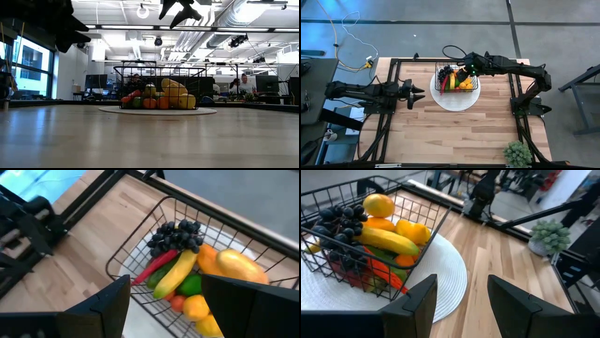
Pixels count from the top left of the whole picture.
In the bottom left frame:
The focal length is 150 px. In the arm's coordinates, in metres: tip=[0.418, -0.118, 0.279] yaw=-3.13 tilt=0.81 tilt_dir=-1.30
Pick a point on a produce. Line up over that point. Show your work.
Produce: pixel (178, 303)
Where the gripper would land: (186, 306)
Gap right in the image ~ -0.019 m
Gap up in the image ~ 0.008 m
Image right, in the arm's axes = (cos(yaw), sin(yaw)) = (cos(-3.13), sin(-3.13)) = (-1.000, -0.012)
Image up, in the arm's axes = (-sin(yaw), cos(yaw)) = (0.012, -1.000)
Move = gap right * image right + gap up * image up = -0.019 * (-1.000, -0.012) + 0.008 * (0.012, -1.000) = (0.019, -0.008) m
Target = tip + move = (0.418, -0.118) + (0.019, -0.008) = (0.437, -0.126) m
Length of the move = sqrt(0.019**2 + (-0.008)**2) = 0.021 m
Lined up to begin with (within 0.02 m)? 0.021 >= 0.02, so no
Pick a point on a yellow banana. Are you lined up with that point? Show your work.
Yellow banana: pixel (176, 271)
Where the gripper would land: (186, 306)
Gap right in the image ~ -0.014 m
Gap up in the image ~ 0.072 m
Image right, in the arm's axes = (cos(yaw), sin(yaw)) = (cos(-3.13), sin(-3.13)) = (-1.000, -0.012)
Image up, in the arm's axes = (-sin(yaw), cos(yaw)) = (0.012, -1.000)
Move = gap right * image right + gap up * image up = -0.014 * (-1.000, -0.012) + 0.072 * (0.012, -1.000) = (0.015, -0.072) m
Target = tip + move = (0.418, -0.118) + (0.015, -0.072) = (0.433, -0.190) m
Length of the move = sqrt(0.015**2 + (-0.072)**2) = 0.074 m
Lined up (within 0.02 m)? 0.074 >= 0.02, so no
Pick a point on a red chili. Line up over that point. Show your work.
Red chili: pixel (158, 262)
Where the gripper would land: (186, 306)
Gap right in the image ~ -0.059 m
Gap up in the image ~ 0.102 m
Image right, in the arm's axes = (cos(yaw), sin(yaw)) = (cos(-3.13), sin(-3.13)) = (-1.000, -0.012)
Image up, in the arm's axes = (-sin(yaw), cos(yaw)) = (0.012, -1.000)
Move = gap right * image right + gap up * image up = -0.059 * (-1.000, -0.012) + 0.102 * (0.012, -1.000) = (0.060, -0.101) m
Target = tip + move = (0.418, -0.118) + (0.060, -0.101) = (0.478, -0.219) m
Length of the move = sqrt(0.060**2 + (-0.101)**2) = 0.117 m
Lined up to begin with (within 0.02 m)? 0.117 >= 0.02, so no
